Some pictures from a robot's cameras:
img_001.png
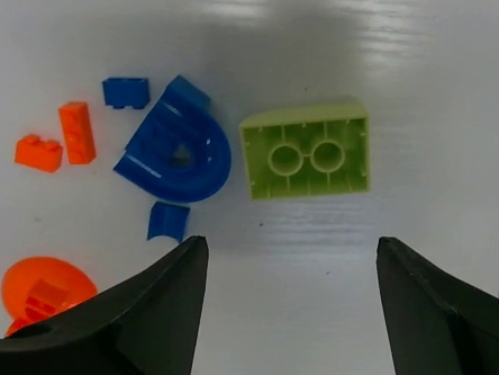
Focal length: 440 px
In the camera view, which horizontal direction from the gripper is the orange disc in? left
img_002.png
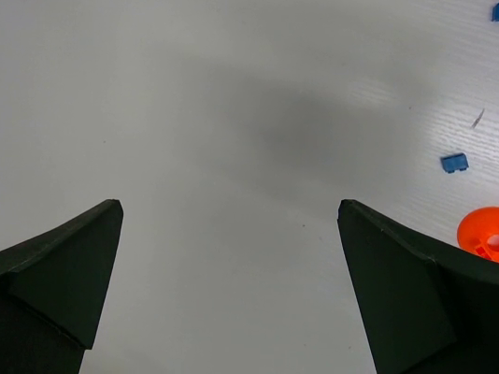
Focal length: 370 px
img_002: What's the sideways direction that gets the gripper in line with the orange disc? right
